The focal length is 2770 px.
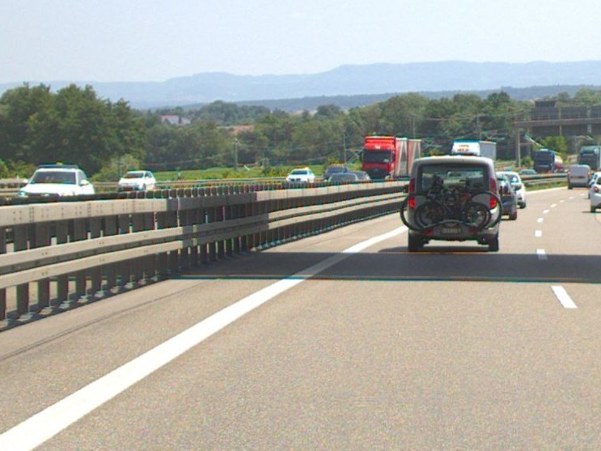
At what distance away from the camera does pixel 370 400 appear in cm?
1814

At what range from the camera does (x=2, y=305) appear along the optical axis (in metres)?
26.2

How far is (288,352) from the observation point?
2273 centimetres

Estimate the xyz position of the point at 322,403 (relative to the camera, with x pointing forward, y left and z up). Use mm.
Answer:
(17937, -143, -1142)

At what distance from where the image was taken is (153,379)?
1953cm

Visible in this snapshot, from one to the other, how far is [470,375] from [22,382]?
10.8 feet

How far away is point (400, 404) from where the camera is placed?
1794 cm

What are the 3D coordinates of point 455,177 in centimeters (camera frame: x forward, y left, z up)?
(5072, -284, 87)

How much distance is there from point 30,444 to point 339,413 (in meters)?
2.66

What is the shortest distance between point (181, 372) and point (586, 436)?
5.17 m

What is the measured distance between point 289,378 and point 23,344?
4.57 meters

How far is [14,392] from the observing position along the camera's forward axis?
729 inches

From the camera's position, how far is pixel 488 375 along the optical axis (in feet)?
66.9

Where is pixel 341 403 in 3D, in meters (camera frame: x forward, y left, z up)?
(17.92, -0.27, -1.14)

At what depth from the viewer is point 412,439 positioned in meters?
15.5

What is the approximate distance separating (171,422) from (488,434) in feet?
6.37

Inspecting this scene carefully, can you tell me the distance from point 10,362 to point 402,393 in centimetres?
403

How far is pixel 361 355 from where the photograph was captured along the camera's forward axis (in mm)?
22628
